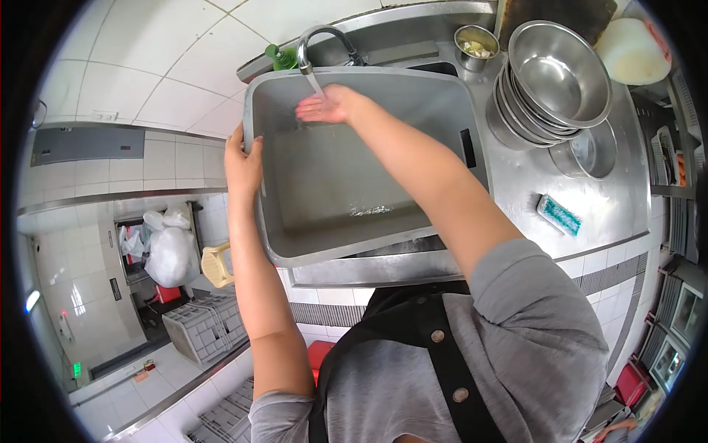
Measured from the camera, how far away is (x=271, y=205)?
2.086 ft

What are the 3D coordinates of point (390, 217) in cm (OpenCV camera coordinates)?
(7.7, -0.3, 68.6)

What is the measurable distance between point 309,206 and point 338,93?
0.375 metres

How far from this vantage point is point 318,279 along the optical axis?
0.694 m

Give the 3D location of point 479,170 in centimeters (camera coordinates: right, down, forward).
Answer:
(28.2, -12.0, 50.2)

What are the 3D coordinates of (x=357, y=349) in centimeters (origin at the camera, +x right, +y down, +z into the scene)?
(-1.1, 18.1, 27.8)

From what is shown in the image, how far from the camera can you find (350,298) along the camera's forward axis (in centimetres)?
166.0

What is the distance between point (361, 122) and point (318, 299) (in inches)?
63.88

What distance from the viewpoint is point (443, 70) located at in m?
0.519

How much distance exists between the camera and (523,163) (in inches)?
18.93

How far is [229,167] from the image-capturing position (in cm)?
30.7

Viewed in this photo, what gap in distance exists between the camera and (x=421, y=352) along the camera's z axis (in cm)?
22.9

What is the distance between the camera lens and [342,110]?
0.391 m

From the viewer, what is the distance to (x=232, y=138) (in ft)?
1.049

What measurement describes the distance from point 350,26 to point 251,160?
1.360 feet

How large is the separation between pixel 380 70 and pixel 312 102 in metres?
0.165

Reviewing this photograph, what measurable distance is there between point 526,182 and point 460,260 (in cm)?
42.1
